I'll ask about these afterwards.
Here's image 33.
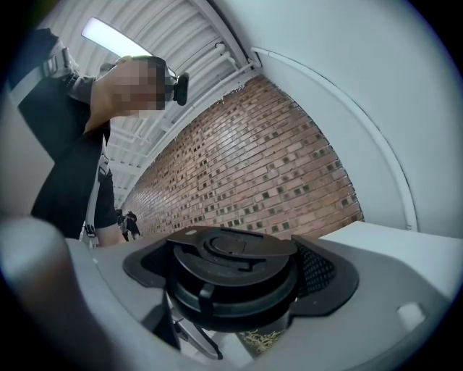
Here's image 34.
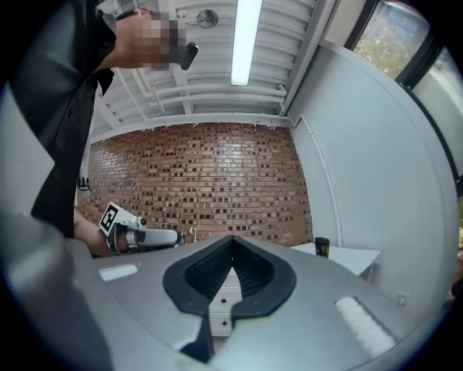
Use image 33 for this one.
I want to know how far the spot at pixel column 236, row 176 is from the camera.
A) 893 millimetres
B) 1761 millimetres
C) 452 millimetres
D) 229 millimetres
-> A) 893 millimetres
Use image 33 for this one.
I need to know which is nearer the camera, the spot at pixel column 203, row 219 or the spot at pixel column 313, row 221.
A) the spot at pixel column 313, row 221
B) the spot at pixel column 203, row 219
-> A) the spot at pixel column 313, row 221
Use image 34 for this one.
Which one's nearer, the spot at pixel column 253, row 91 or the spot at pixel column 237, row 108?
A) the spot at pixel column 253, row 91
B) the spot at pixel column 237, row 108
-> A) the spot at pixel column 253, row 91
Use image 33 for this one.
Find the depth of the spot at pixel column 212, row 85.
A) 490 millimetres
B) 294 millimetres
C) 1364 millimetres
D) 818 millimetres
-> C) 1364 millimetres
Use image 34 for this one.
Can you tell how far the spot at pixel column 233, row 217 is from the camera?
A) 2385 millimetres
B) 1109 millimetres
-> B) 1109 millimetres
